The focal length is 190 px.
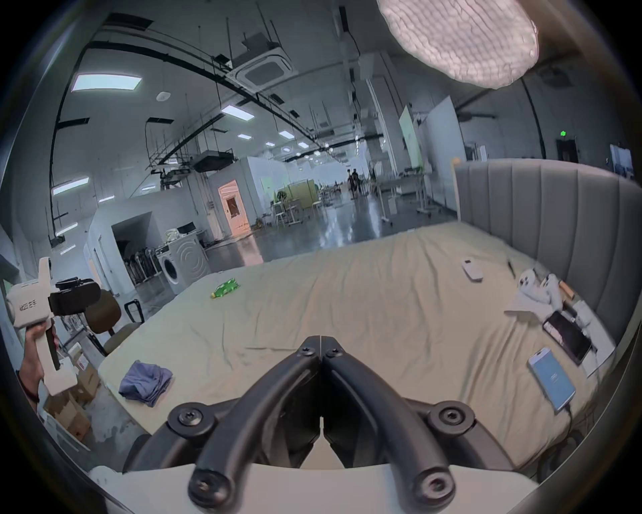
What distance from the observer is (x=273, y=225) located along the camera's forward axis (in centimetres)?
661.2

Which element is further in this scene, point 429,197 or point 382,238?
point 429,197

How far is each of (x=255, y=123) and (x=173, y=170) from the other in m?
3.746

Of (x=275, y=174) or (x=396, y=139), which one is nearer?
(x=396, y=139)

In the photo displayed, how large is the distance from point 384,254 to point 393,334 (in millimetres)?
497

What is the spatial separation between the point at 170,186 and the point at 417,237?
29.589 feet

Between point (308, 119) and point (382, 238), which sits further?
point (308, 119)

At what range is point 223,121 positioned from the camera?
530.3cm

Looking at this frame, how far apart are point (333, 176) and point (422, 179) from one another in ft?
14.995

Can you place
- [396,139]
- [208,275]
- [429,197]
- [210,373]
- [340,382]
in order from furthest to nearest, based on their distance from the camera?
[396,139], [429,197], [208,275], [210,373], [340,382]

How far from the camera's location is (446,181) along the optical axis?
8.809ft

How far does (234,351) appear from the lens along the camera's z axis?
0.489 metres

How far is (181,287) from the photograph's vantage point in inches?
94.64

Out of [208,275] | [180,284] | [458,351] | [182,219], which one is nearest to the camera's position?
[458,351]

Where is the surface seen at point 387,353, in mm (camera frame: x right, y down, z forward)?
(147, 215, 372)

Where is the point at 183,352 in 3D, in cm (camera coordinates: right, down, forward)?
(-50.0, 34.4, 51.4)

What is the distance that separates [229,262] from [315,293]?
378.0cm

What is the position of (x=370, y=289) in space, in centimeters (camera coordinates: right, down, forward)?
(16.8, 11.1, 62.5)

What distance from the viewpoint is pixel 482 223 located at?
720 millimetres

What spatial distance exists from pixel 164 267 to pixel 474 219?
370.3 cm

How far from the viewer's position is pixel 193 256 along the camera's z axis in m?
2.522

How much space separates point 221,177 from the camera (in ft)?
21.940

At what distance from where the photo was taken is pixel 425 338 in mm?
369
